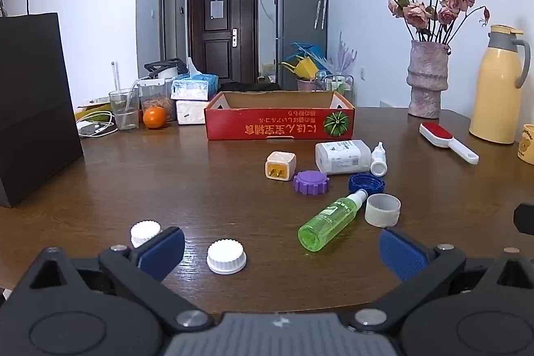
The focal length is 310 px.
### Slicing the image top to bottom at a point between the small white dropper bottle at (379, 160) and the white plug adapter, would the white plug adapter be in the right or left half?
left

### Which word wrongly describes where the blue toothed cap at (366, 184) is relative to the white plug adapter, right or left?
left

